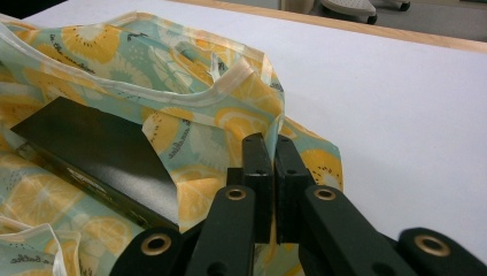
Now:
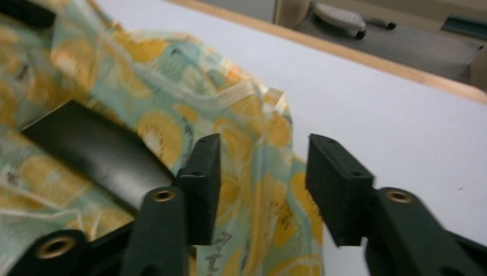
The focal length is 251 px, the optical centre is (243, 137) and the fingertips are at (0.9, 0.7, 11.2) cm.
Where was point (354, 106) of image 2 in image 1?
[371, 77]
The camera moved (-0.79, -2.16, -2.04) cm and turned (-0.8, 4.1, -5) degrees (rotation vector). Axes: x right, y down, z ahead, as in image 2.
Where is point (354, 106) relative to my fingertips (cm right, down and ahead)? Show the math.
Match in image 1: (371, 77)
Lens distortion: small
Corrected for the turn = (371, 77) rotated by (0.8, -4.1, 5) degrees = (354, 86)
Parallax in y = 86 - 106 = -20 px
Pixels from centre = 86 - 137 = -51 px
Depth = (focal length · move down - pixels from centre · move ahead) / parallax = (251 · (-2.16) - (-51) · (-2.04)) / (-20) = (-542.16 - 104.04) / (-20) = -646.2 / (-20) = 32.3 cm
Right of the camera ≈ 14.4 cm
Down from the camera ≈ -4.1 cm
Offset = (right, down, depth) - fingertips = (14.4, -4.1, 32.3) - (0.9, 0.7, 11.2) = (13.5, -4.8, 21.1) cm
If I closed now, would that point be between the fingertips? no
